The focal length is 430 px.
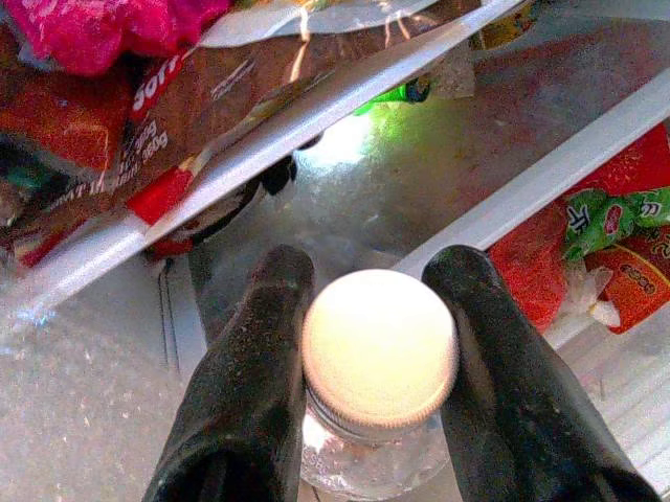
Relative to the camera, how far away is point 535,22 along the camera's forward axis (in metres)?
0.396

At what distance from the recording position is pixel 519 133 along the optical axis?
1.035 feet

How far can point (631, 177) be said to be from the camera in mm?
310

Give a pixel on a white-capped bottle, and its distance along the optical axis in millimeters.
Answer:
[379,349], 75 millimeters

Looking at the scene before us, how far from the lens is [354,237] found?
0.358 metres

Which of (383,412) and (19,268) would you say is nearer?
(383,412)

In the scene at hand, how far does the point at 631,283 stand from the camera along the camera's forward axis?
1.145 feet

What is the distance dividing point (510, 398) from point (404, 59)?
12.9 cm

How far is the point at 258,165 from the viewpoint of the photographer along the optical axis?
15.3 centimetres

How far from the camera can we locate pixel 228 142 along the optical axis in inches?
5.84

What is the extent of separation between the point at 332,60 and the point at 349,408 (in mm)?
111

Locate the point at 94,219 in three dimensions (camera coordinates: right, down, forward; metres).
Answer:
(-0.090, -0.011, 0.156)

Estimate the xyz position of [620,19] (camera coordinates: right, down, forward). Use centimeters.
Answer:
(22.6, -18.5, 34.0)

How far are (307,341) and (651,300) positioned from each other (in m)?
0.377

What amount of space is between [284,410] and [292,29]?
120 mm

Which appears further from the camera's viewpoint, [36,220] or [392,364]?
[36,220]

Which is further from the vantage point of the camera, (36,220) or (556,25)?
(556,25)

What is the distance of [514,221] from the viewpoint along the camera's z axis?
250mm
